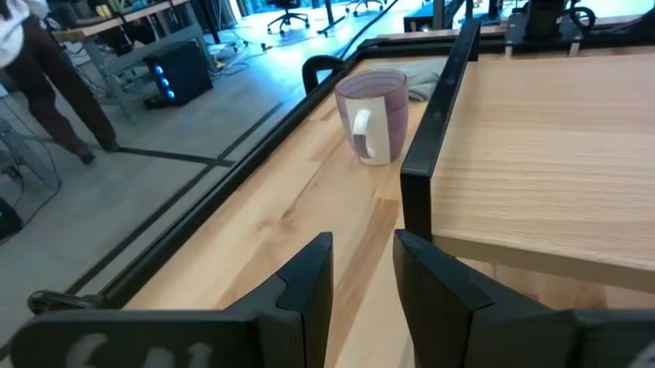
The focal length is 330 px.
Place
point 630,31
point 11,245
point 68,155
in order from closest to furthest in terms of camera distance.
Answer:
1. point 630,31
2. point 11,245
3. point 68,155

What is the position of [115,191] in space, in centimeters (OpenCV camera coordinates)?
(-142.6, 2.9, 217.3)

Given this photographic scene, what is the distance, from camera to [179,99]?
3.08m

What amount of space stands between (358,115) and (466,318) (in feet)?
1.08

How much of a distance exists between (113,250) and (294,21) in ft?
13.90

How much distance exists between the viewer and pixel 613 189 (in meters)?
0.14

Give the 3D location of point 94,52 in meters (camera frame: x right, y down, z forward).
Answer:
(-1.936, -1.105, 2.687)

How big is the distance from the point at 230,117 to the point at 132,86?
1402 millimetres

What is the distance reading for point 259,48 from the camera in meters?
4.22

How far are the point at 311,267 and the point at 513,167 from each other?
132mm

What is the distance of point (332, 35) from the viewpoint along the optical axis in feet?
13.42

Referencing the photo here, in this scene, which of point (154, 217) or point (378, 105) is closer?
point (378, 105)

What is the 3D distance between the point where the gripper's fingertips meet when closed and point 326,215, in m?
0.27

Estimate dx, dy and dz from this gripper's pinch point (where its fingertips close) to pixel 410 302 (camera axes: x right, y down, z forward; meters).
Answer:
(0.011, 0.012, -0.022)

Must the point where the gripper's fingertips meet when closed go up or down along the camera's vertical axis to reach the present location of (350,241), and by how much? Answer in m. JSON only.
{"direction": "down", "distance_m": 0.037}

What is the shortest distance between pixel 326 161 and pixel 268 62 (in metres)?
3.58

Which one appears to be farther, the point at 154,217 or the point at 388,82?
the point at 154,217

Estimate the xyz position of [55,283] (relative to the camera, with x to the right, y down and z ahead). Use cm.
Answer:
(-134.6, 47.2, 160.4)

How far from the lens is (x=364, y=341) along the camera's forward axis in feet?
0.85

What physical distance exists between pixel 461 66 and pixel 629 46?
2.049 feet

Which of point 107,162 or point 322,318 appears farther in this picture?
point 107,162

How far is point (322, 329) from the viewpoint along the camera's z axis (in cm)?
8.0

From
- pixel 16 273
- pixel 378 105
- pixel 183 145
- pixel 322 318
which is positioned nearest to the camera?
pixel 322 318

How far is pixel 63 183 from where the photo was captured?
94.77 inches

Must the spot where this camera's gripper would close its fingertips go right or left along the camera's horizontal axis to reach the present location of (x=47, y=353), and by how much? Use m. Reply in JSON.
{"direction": "left", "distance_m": 0.042}

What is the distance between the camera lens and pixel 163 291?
0.34 m

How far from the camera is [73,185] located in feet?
7.72
